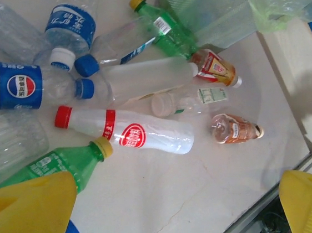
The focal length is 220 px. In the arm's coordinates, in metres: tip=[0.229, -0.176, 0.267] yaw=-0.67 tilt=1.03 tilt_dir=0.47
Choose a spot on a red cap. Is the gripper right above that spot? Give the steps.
Red cap: at (63, 117)
Spot straight below the gripper: (67, 197)
Error right in the picture ~ -0.027 m
Error up in the picture ~ 0.097 m
Picture right, in the arm's axes = (cos(yaw), sin(yaw)) = (cos(-0.67), sin(-0.67)) = (0.784, -0.621)
Picture up, in the arm's axes = (-sin(yaw), cos(yaw)) = (0.621, 0.784)
Move = error right * picture right + error up * picture up = -0.027 * (0.784, -0.621) + 0.097 * (0.621, 0.784) = (0.039, 0.093) m
Target = tip + move = (0.229, -0.176) + (0.039, 0.093) = (0.268, -0.083) m
Distance to move = sqrt(0.039**2 + 0.093**2) = 0.101 m
Lined up (within 0.02 m)? 0.101 >= 0.02, so no
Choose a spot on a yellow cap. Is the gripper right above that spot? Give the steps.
Yellow cap: at (103, 146)
Spot straight below the gripper: (67, 197)
Error right in the picture ~ 0.025 m
Error up in the picture ~ 0.060 m
Picture right, in the arm's axes = (cos(yaw), sin(yaw)) = (cos(-0.67), sin(-0.67)) = (0.784, -0.621)
Picture up, in the arm's axes = (-sin(yaw), cos(yaw)) = (0.621, 0.784)
Move = error right * picture right + error up * picture up = 0.025 * (0.784, -0.621) + 0.060 * (0.621, 0.784) = (0.057, 0.032) m
Target = tip + move = (0.229, -0.176) + (0.057, 0.032) = (0.286, -0.144) m
Distance to move = sqrt(0.057**2 + 0.032**2) = 0.065 m
Lined up (within 0.02 m)? 0.065 >= 0.02, so no
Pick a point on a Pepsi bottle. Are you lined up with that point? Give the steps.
Pepsi bottle: at (28, 86)
Spot straight below the gripper: (67, 197)
Error right in the picture ~ -0.074 m
Error up in the picture ~ 0.116 m
Picture right, in the arm's axes = (cos(yaw), sin(yaw)) = (cos(-0.67), sin(-0.67)) = (0.784, -0.621)
Picture up, in the arm's axes = (-sin(yaw), cos(yaw)) = (0.621, 0.784)
Move = error right * picture right + error up * picture up = -0.074 * (0.784, -0.621) + 0.116 * (0.621, 0.784) = (0.014, 0.137) m
Target = tip + move = (0.229, -0.176) + (0.014, 0.137) = (0.243, -0.039) m
Distance to move = sqrt(0.014**2 + 0.137**2) = 0.138 m
Lined up (within 0.02 m)? 0.138 >= 0.02, so no
